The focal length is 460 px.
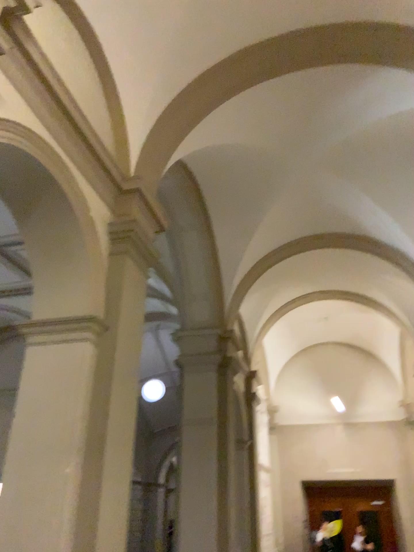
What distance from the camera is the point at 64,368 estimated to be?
12.3 ft

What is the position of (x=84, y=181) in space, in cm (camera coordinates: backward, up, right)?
(-403, 81, -108)

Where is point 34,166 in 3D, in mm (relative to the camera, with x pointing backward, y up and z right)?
(-3455, 811, -1295)

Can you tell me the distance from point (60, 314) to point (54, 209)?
911 millimetres

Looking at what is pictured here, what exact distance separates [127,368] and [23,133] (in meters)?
2.09

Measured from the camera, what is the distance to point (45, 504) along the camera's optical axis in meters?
3.29

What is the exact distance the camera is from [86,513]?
3.39 m

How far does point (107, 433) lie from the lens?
3.75 meters

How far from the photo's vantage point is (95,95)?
179 inches

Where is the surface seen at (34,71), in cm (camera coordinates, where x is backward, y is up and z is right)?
(-333, 147, -125)

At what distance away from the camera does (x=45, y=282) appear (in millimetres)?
4086

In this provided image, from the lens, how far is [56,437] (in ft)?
11.5

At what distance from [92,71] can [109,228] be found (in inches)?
63.2

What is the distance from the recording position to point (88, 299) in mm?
4004

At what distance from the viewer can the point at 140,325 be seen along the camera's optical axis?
176 inches
